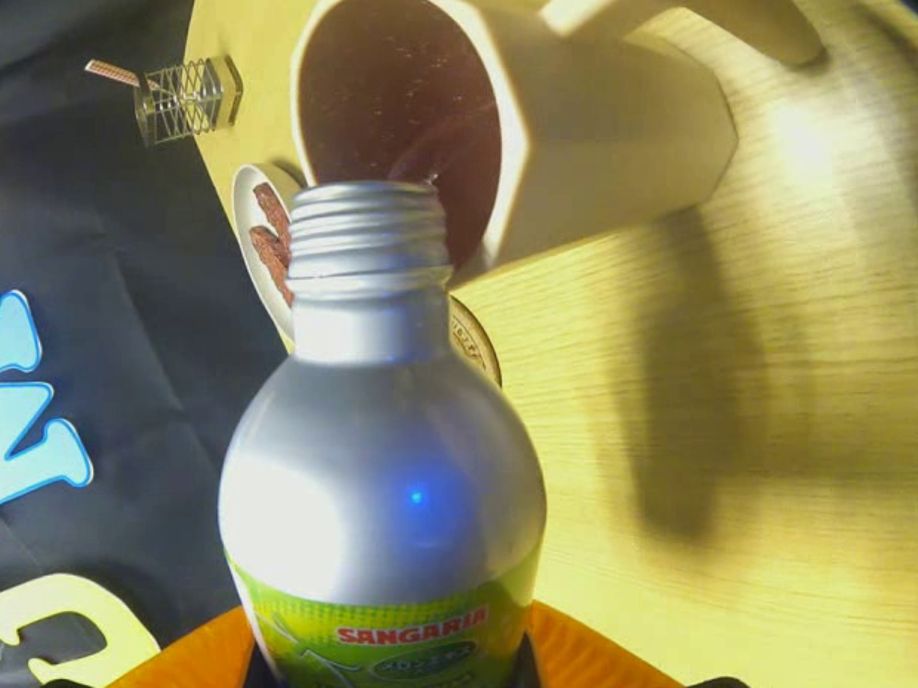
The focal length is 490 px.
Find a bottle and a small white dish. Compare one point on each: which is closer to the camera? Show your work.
Bottle: pixel (378, 486), depth: about 7.3 cm
Small white dish: pixel (253, 175), depth: about 39.4 cm
Depths: 7.3 < 39.4
Closer to the camera: bottle
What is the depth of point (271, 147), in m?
0.382
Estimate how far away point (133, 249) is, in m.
0.607
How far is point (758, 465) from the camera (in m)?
0.154
